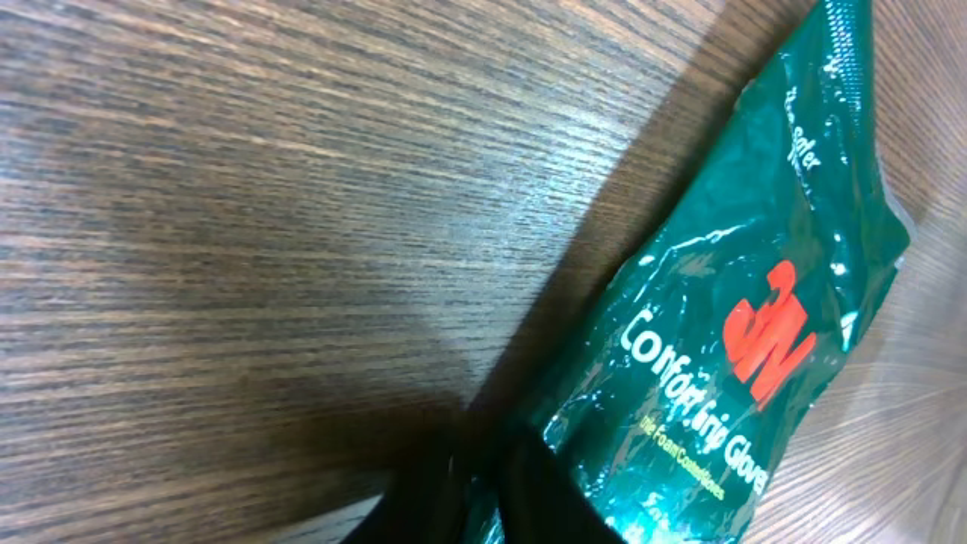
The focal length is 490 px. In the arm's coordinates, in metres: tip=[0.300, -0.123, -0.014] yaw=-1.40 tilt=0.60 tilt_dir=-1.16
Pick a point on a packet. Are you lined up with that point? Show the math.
Packet: at (692, 370)
Where the gripper would land if it went straight down: (463, 430)
Error right in the picture ~ 0.055 m
Error up in the picture ~ 0.004 m
Picture right, in the arm's axes = (cos(yaw), sin(yaw)) = (cos(-1.40), sin(-1.40)) = (0.170, -0.985)
Picture up, in the arm's axes = (-sin(yaw), cos(yaw)) = (0.985, 0.170)
Move = error right * picture right + error up * picture up = 0.055 * (0.170, -0.985) + 0.004 * (0.985, 0.170) = (0.013, -0.053) m
Target = tip + move = (0.300, -0.123) + (0.013, -0.053) = (0.313, -0.176) m
Distance to move = sqrt(0.013**2 + (-0.053)**2) = 0.055 m
Lined up (within 0.02 m)? 0.055 >= 0.02, so no
